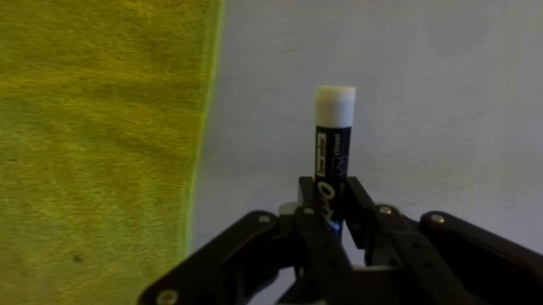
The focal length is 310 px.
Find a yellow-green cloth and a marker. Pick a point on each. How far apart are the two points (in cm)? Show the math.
Yellow-green cloth: pixel (106, 59), depth ~ 19.9 cm
Marker: pixel (334, 95), depth ~ 14.5 cm
Offset across the image ~ 13.9 cm
Depth offset = 19.9 - 14.5 = 5.4 cm
Straight-line distance = sqrt(offset across the image**2 + depth offset**2) = sqrt(13.9**2 + 5.4**2) = 14.9 cm
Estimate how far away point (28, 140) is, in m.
0.214
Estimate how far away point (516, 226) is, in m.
0.243
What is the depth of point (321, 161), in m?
0.155
